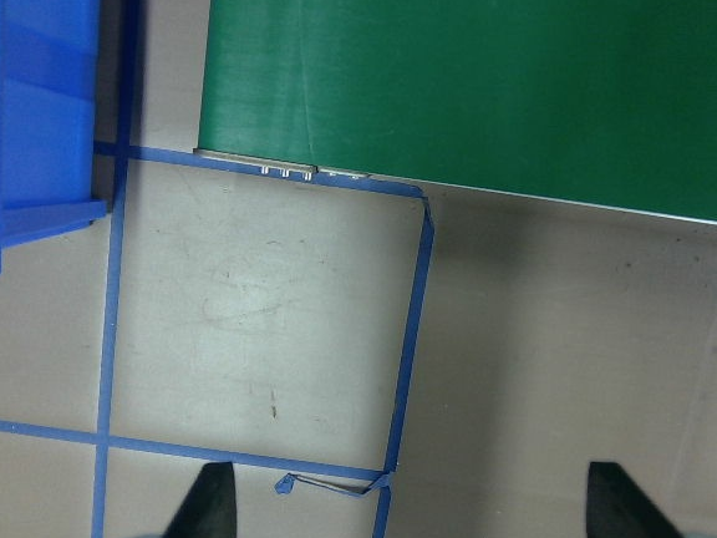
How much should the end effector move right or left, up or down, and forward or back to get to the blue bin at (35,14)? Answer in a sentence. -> Relative to the gripper's fingertips, the blue bin is positioned 21.2 centimeters to the left, 18.4 centimeters up and 19.8 centimeters forward.
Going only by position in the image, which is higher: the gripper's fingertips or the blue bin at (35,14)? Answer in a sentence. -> In the image, the blue bin at (35,14) appears higher than the gripper's fingertips.
